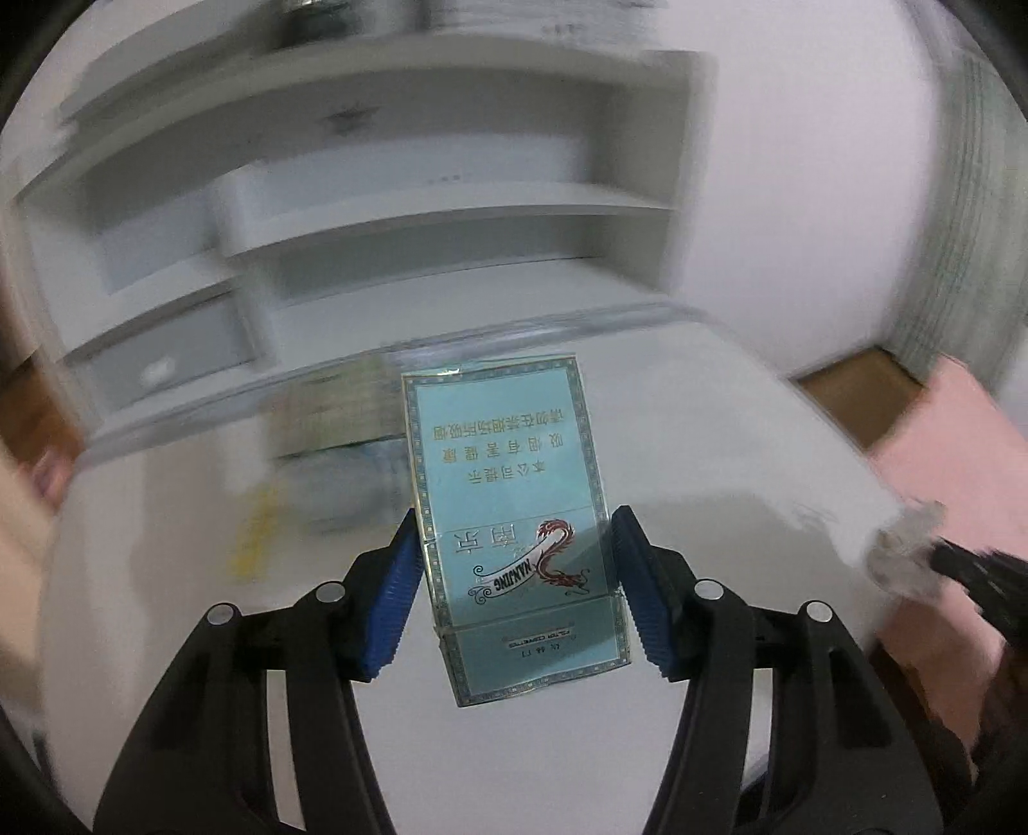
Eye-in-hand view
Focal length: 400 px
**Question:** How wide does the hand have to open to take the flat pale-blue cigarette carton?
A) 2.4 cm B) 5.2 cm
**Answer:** B

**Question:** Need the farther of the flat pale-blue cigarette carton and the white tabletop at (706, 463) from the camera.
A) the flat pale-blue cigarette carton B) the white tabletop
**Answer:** B

